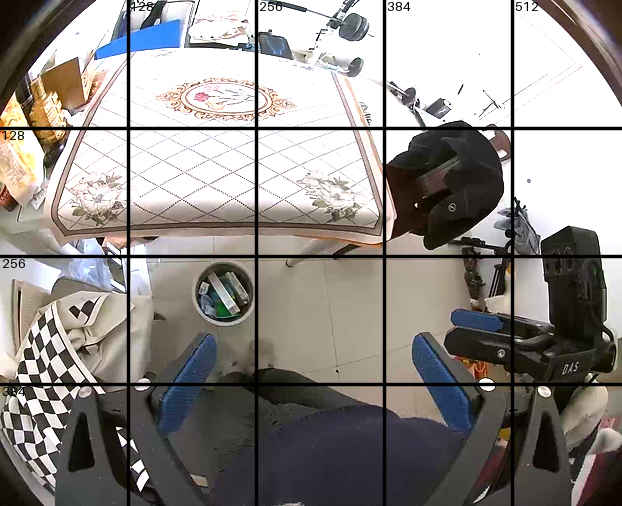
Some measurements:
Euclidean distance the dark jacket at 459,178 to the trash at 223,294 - 44.8 in
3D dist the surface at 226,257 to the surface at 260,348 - 18.6 in
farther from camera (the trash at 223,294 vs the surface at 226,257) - the surface at 226,257
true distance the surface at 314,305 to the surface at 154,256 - 34.1 in
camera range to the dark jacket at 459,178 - 36.0 in
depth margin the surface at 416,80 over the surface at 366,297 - 34.3 in
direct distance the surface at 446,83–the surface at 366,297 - 125.8 in
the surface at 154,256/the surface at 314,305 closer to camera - the surface at 154,256
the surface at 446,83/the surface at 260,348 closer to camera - the surface at 260,348
